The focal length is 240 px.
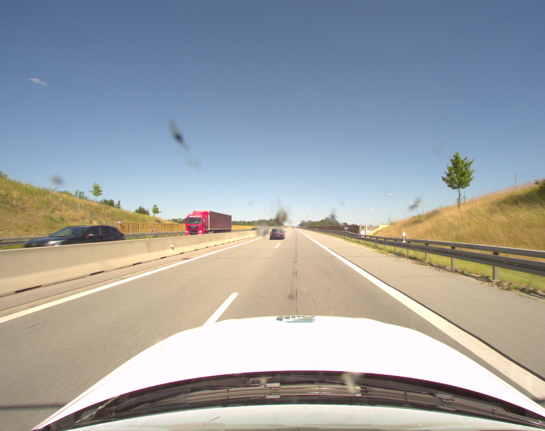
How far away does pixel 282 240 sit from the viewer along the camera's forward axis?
27.5m

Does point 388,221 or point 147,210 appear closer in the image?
point 388,221

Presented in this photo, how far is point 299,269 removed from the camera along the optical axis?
8.28m

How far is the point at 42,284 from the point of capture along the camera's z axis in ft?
21.8

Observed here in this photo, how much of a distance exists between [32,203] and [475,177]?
1867 inches

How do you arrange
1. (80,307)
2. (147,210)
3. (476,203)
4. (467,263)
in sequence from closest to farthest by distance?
(80,307) → (467,263) → (476,203) → (147,210)

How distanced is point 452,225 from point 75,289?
72.6 ft

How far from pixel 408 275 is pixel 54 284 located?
9.88 meters

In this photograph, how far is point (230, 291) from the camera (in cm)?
564

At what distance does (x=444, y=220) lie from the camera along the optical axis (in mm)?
18807

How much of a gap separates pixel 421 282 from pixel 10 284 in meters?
9.95

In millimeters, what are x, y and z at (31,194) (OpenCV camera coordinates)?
(-29924, -2503, 32772)

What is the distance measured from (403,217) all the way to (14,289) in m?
33.6

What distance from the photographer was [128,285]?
21.8 ft

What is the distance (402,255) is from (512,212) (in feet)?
28.2

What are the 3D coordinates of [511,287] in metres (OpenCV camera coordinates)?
(5.73, 1.69, 5.20)

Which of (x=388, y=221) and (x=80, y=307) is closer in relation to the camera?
(x=80, y=307)

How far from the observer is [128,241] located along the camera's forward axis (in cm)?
1020

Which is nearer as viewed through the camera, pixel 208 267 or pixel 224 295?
pixel 224 295

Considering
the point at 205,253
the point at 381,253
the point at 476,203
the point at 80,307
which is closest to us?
the point at 80,307

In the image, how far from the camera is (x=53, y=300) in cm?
549

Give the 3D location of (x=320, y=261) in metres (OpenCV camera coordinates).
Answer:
(2.08, 1.95, 10.00)

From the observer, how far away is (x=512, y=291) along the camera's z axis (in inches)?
195
